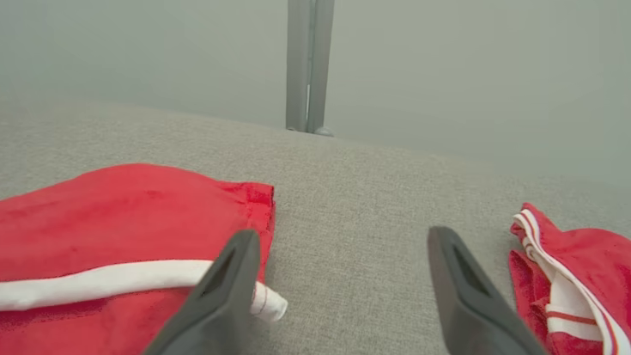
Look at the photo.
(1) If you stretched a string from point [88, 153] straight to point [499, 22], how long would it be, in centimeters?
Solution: 58.6 cm
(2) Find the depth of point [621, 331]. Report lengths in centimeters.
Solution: 19.5 cm
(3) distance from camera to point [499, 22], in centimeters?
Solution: 64.8 cm
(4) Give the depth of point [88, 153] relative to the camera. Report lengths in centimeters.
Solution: 38.5 cm
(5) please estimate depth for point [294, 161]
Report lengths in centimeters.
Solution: 39.9 cm
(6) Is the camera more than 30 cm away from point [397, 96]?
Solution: yes
